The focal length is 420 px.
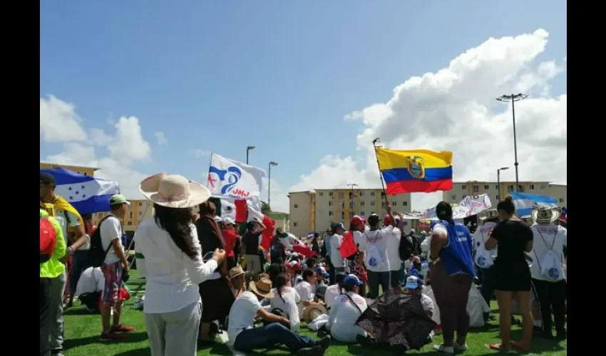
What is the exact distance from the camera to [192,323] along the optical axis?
9.78 feet

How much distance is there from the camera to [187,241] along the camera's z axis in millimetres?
2908

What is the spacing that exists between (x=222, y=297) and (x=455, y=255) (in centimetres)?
294

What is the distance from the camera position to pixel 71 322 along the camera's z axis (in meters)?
6.79

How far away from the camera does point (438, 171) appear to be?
29.5 feet

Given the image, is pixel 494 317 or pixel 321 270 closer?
pixel 494 317

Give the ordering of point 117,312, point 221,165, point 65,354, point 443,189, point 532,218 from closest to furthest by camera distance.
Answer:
1. point 65,354
2. point 117,312
3. point 532,218
4. point 443,189
5. point 221,165

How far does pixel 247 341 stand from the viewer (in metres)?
5.00

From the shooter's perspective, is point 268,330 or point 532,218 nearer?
point 268,330

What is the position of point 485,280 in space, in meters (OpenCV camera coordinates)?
(3.25, 1.82, 7.45)

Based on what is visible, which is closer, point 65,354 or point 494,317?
point 65,354

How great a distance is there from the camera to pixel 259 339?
5035 millimetres

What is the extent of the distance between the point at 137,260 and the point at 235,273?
248cm

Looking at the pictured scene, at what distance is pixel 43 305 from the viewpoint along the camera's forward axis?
139 inches

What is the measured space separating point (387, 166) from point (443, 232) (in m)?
3.93

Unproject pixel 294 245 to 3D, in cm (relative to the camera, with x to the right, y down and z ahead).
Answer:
(-33, 251, 1562)

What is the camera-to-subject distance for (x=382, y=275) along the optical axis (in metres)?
7.25

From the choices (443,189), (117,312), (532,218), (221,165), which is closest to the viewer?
(117,312)

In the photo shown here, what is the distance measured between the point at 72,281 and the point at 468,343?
709 centimetres

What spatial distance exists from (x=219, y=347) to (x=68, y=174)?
7.22m

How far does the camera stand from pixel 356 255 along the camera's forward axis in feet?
30.2

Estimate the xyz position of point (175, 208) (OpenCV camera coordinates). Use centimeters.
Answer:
(-89, 21, 294)

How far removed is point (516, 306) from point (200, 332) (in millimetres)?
5473
